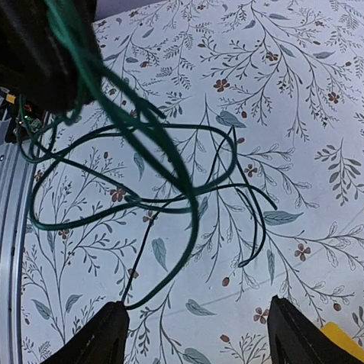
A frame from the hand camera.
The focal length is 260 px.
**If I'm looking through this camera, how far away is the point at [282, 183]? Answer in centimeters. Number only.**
22.2

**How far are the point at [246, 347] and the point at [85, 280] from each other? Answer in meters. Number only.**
0.165

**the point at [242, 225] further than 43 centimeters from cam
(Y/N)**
N

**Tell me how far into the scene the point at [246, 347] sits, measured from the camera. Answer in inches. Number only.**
7.1

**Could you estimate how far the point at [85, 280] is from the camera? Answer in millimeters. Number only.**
237

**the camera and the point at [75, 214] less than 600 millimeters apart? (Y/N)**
Y

